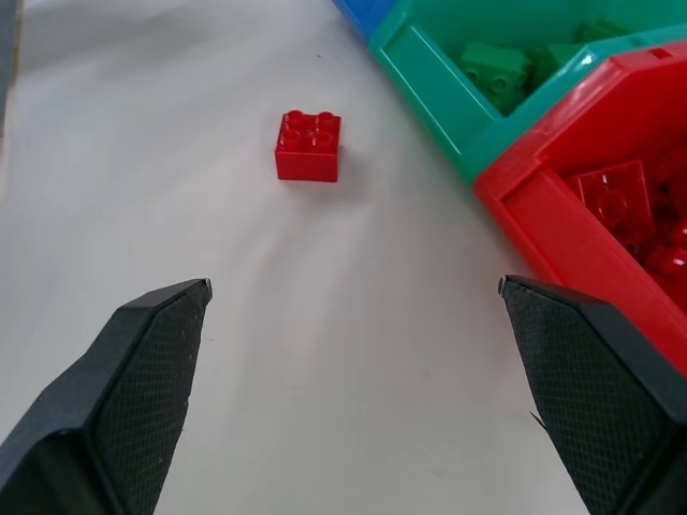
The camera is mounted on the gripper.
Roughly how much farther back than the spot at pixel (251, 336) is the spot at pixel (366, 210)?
Something like 3.8 cm.
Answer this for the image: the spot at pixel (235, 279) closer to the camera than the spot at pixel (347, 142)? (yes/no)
yes
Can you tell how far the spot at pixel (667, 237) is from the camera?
I'd say 17.6 cm.
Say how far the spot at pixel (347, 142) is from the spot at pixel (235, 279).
Straight line: 10.2 cm.
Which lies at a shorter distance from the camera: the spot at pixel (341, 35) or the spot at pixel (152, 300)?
the spot at pixel (152, 300)
